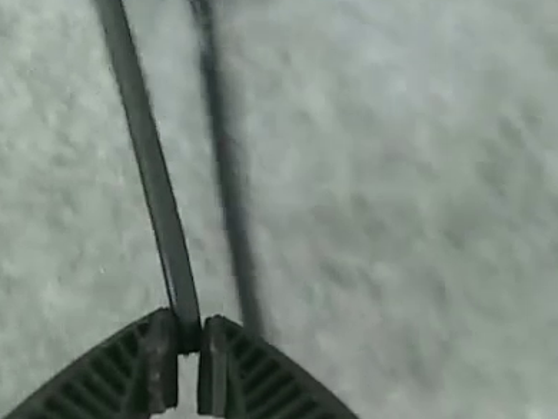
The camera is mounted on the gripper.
From the lens, the spot at column 339, row 166 is about 6.9 inches away.
From the lens, the spot at column 454, row 372 is about 8.1 inches away.
From the lens, the spot at column 158, row 270 is about 7.1 inches away.
From the lens, the spot at column 514, row 106 is about 6.9 inches away.
From the lens, the spot at column 32, row 140 is about 6.4 inches away.
From the lens, the spot at column 106, row 382 is about 4.1 inches away.
The spot at column 398, row 308 appears at a camera distance of 7.7 inches.
